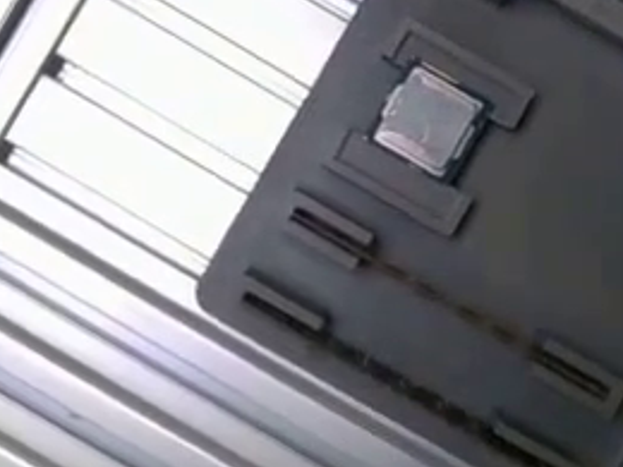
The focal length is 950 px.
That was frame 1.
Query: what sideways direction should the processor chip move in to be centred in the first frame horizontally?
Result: left
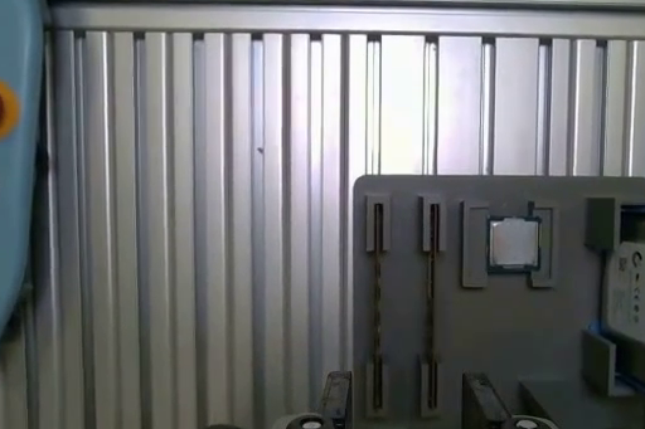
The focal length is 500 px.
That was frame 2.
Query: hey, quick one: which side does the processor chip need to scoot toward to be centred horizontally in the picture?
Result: left
